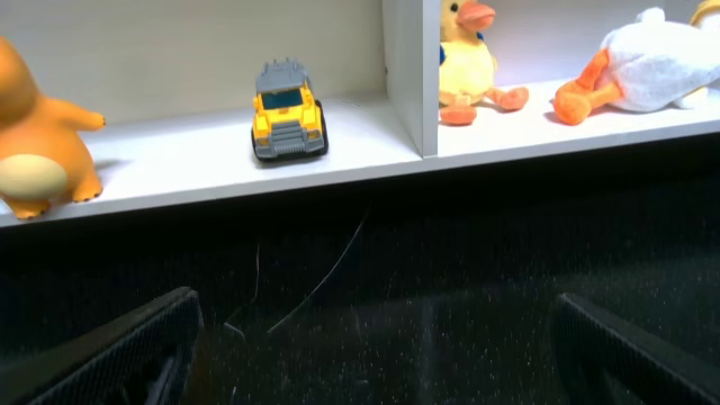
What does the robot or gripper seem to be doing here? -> The open gripper seems to be approaching a shelf of toys, perhaps to pick one up.
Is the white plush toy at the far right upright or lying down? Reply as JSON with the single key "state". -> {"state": "lying down"}
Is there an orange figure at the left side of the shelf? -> Yes, there is.
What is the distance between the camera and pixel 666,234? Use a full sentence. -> Pixel 666,234 has a depth from the camera of 0.338 m.
